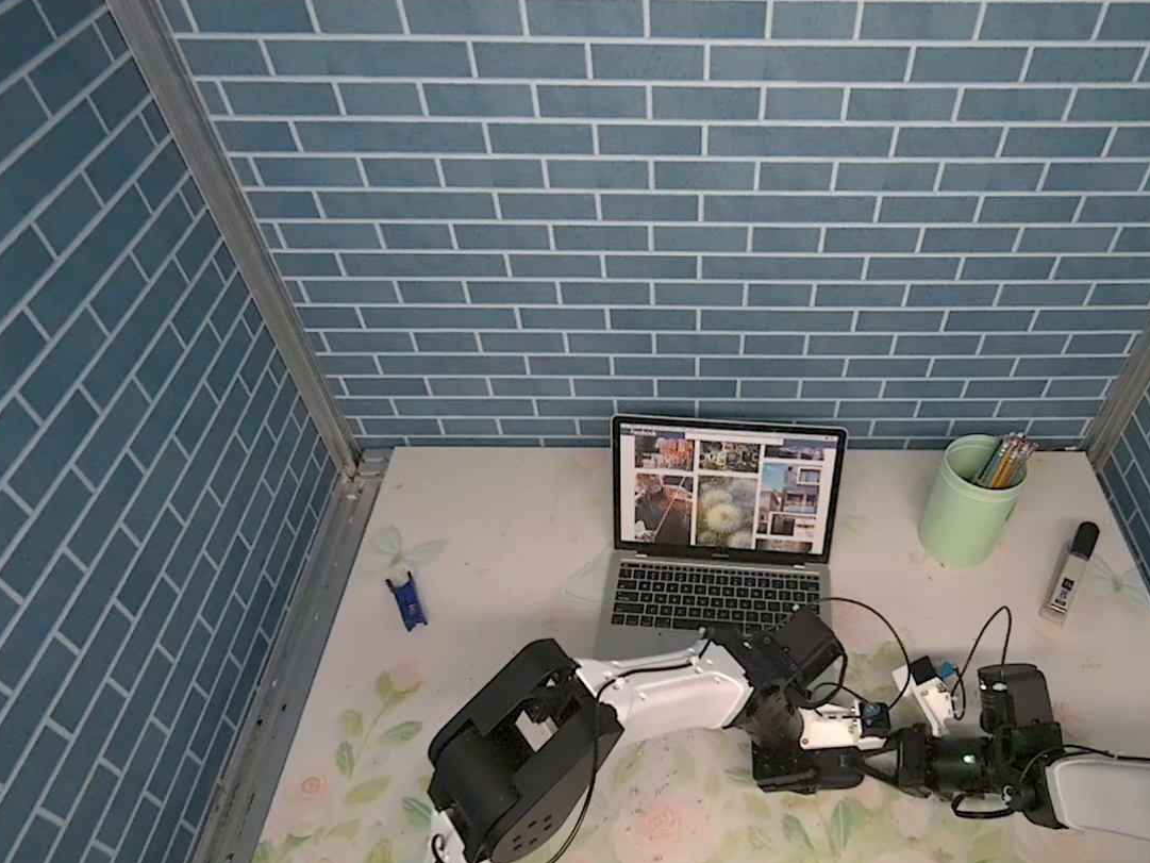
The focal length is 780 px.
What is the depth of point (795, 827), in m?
0.867
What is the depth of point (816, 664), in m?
0.769
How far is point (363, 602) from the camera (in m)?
1.059
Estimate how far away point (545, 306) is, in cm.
106.0
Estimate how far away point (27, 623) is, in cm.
65.7
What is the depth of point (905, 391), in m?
1.177
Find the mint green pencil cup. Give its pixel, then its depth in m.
(964, 524), 1.059 m
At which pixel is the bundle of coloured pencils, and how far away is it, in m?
(1005, 465), 1.006 m
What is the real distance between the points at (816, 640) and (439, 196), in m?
0.685
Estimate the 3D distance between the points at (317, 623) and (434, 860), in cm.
59.9
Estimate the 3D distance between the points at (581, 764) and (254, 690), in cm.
71.9
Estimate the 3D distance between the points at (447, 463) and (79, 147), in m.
0.594
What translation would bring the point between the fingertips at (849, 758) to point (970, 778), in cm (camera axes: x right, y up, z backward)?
10.3, 0.8, 9.5
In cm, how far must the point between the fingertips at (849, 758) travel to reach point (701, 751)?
17.0
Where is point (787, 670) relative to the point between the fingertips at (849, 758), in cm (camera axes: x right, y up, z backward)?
-8.7, 12.5, 14.2
